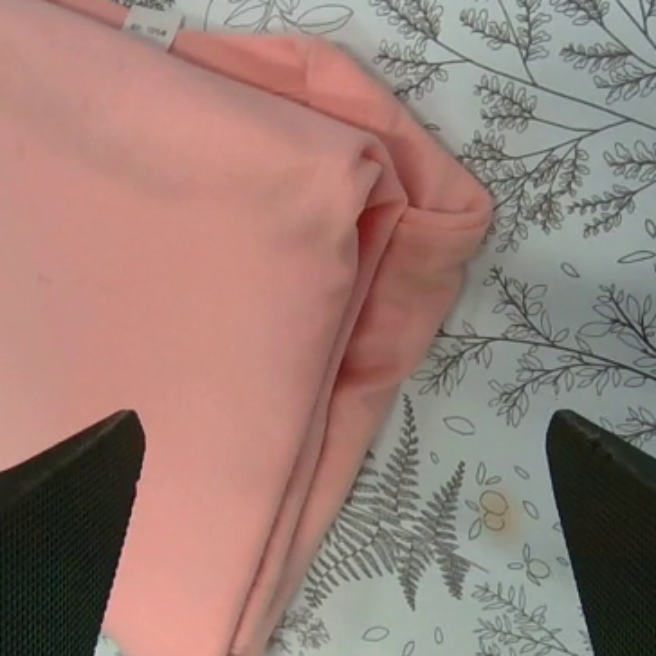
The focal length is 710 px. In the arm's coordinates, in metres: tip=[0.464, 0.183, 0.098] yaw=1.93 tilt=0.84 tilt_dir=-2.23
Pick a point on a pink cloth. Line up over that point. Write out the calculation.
Pink cloth: at (211, 236)
Spot straight below the gripper: (481, 355)
Gap right in the picture ~ -0.077 m
Gap up in the picture ~ 0.036 m
Picture right, in the arm's axes = (cos(yaw), sin(yaw)) = (cos(1.93), sin(1.93)) = (-0.352, 0.936)
Picture up, in the arm's axes = (-sin(yaw), cos(yaw)) = (-0.936, -0.352)
Move = gap right * picture right + gap up * picture up = -0.077 * (-0.352, 0.936) + 0.036 * (-0.936, -0.352) = (-0.007, -0.085) m
Target = tip + move = (0.464, 0.183) + (-0.007, -0.085) = (0.457, 0.098) m
Length of the move = sqrt((-0.007)**2 + (-0.085)**2) = 0.085 m
Lined up before the move (within 0.02 m)? 0.085 >= 0.02, so no
